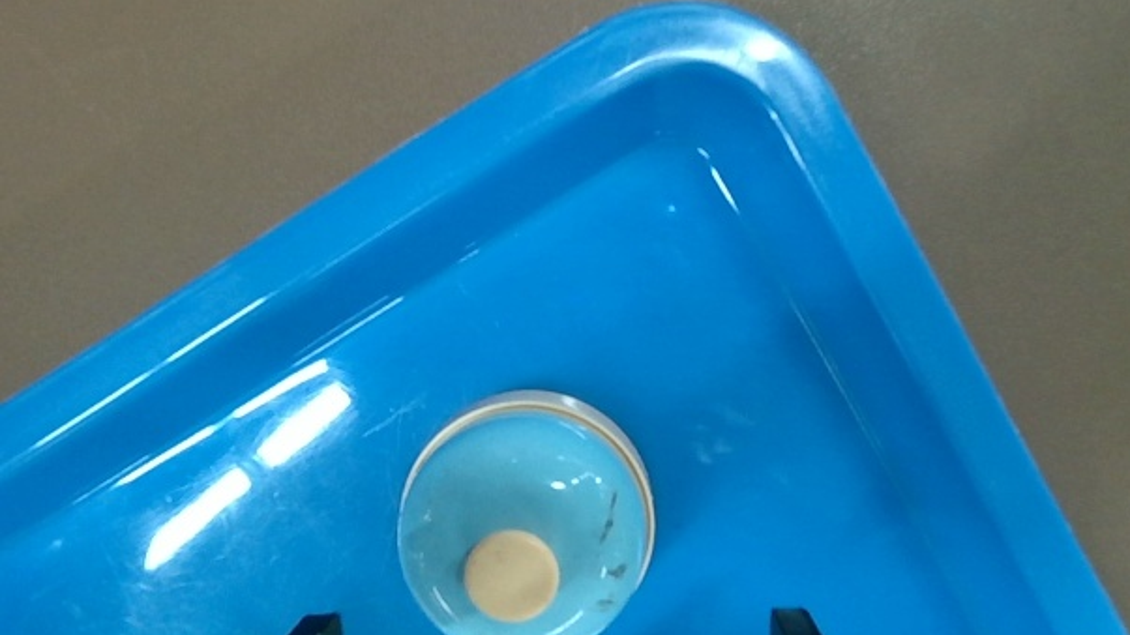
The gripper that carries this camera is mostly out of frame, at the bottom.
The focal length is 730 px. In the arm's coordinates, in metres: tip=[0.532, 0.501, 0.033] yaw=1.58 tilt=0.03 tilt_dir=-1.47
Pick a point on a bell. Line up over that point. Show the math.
Bell: pixel (529, 523)
Going straight down, the gripper lands at: (555, 624)
Error right in the image ≈ -0.006 m
Error up in the image ≈ 0.024 m
Image right, in the arm's axes = (cos(yaw), sin(yaw)) = (cos(1.58), sin(1.58)) = (-0.009, 1.000)
Image up, in the arm's axes = (-sin(yaw), cos(yaw)) = (-1.000, -0.009)
Move = error right × image right + error up × image up = -0.006 × (-0.009, 1.000) + 0.024 × (-1.000, -0.009) = (-0.024, -0.006) m
Target = tip + move = (0.532, 0.501) + (-0.024, -0.006) = (0.508, 0.495) m
Distance to move = √((-0.024)² + (-0.006)²) = 0.025 m
Lined up before moving (within 0.02 m)? 0.025 ≥ 0.02, so no
